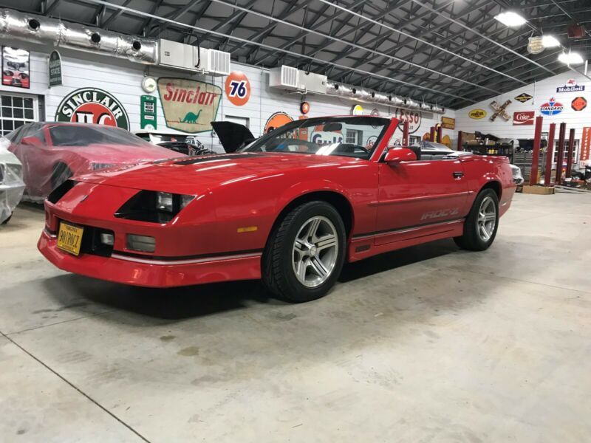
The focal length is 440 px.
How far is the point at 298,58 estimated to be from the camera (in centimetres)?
1375

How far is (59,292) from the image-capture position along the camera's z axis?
2697 mm

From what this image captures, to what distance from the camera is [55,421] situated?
1.41 m

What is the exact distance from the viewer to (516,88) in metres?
22.0

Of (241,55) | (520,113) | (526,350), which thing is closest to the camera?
(526,350)

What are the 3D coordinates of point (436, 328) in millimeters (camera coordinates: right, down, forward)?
(744, 561, 2322)

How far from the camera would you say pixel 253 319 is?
2.36 meters

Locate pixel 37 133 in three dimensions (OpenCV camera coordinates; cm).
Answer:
(-338, -115, 578)

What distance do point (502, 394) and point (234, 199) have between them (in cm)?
143

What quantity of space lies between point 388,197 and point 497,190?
78.3 inches

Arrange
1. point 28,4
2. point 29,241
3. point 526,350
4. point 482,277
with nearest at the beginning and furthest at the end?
point 526,350 < point 482,277 < point 29,241 < point 28,4

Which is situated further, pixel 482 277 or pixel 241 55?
pixel 241 55

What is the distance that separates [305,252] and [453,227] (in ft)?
6.13

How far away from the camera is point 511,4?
13.2 meters

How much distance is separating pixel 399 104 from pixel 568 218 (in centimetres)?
1172

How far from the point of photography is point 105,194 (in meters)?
2.29

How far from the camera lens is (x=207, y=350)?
77.7 inches

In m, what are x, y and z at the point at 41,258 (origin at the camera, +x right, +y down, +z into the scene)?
(-2.02, 0.29, 3.53)

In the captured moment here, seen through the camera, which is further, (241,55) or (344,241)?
(241,55)

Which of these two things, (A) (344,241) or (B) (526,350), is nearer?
(B) (526,350)

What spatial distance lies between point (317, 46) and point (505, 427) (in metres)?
13.3

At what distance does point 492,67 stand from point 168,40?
1443 centimetres

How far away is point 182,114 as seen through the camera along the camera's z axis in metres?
11.4
